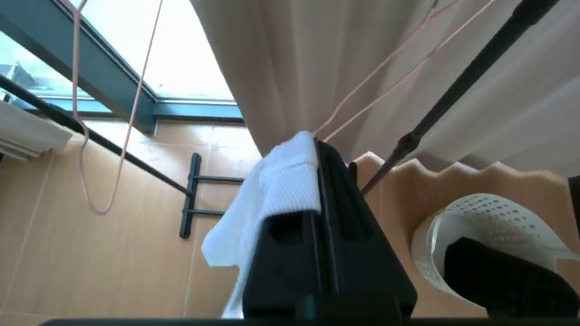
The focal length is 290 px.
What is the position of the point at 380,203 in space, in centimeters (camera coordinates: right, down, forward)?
(42.1, 18.3, 137.0)

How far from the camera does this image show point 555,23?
1.744 feet

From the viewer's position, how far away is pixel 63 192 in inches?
57.52

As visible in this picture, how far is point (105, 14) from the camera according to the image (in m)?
0.97

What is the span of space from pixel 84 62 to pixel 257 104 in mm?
654

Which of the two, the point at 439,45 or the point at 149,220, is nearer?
the point at 439,45

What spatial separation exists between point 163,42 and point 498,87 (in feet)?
3.54

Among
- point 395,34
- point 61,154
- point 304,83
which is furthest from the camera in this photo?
point 61,154

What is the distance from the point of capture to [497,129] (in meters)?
0.92

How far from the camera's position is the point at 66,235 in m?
1.39

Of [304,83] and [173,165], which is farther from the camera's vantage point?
[173,165]

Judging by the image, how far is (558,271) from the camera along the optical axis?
123.9 cm

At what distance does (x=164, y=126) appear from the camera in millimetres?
1524

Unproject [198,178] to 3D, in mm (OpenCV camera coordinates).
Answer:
(-439, 72, 1422)

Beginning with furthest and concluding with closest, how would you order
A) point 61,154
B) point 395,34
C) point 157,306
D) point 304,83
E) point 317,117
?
point 61,154
point 157,306
point 317,117
point 304,83
point 395,34

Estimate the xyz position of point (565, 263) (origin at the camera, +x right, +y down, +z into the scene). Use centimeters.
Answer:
(116.9, 42.0, 125.0)

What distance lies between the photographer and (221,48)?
26.08 inches

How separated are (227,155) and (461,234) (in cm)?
114.0

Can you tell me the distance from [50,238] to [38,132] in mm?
504

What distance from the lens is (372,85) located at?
0.78 m

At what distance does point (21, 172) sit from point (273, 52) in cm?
159.9

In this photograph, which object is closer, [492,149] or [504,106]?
[504,106]

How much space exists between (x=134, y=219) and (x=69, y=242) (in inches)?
12.67
